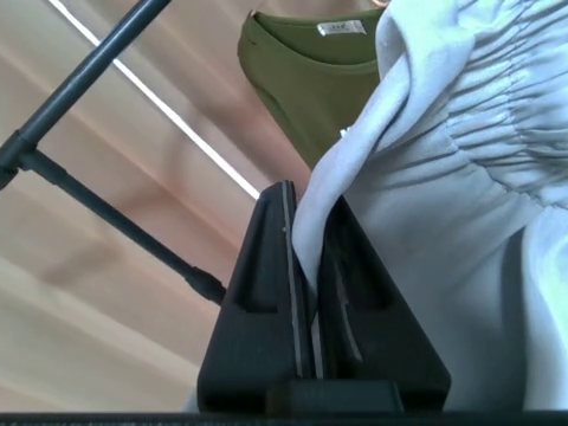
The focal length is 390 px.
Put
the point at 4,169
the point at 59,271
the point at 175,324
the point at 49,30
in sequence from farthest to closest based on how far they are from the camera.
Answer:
the point at 175,324
the point at 59,271
the point at 49,30
the point at 4,169

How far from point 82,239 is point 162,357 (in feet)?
1.184

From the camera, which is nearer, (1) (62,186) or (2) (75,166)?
(1) (62,186)

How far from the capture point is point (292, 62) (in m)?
0.495

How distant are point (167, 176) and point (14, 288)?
0.356 m

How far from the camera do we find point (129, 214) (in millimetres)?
733

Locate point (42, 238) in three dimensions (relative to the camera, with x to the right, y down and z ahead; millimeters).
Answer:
(-449, 48, 692)

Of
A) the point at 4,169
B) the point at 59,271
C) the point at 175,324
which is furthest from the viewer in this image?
the point at 175,324

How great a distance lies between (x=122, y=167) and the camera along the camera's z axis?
28.17 inches

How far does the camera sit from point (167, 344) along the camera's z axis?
89.5 cm

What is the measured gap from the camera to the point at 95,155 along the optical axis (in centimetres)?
68.4

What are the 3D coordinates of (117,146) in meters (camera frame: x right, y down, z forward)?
(-0.308, -0.123, 0.698)

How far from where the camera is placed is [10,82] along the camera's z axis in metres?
0.576

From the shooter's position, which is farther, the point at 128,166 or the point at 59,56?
the point at 128,166

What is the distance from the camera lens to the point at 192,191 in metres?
0.780

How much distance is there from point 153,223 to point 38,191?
0.210 metres

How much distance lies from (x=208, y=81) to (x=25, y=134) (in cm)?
35.5

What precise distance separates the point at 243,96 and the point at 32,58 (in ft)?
1.139

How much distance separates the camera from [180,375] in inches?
38.18

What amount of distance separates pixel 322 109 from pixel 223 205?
34.1 cm

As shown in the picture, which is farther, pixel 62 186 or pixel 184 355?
pixel 184 355

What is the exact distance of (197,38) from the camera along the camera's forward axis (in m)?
0.657

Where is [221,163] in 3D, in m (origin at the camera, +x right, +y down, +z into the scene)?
(-0.121, -0.093, 0.735)
